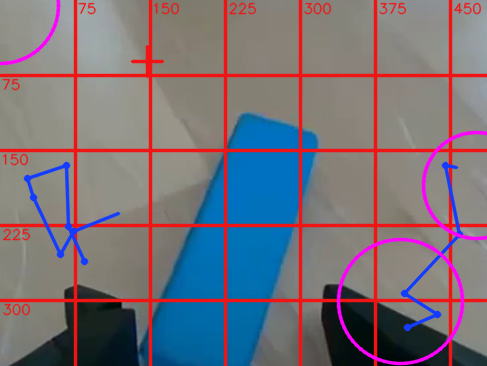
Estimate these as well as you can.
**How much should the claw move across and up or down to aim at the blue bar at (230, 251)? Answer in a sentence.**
Move 0.4 cm to the left and 1.4 cm up to align with the blue bar at (230, 251).

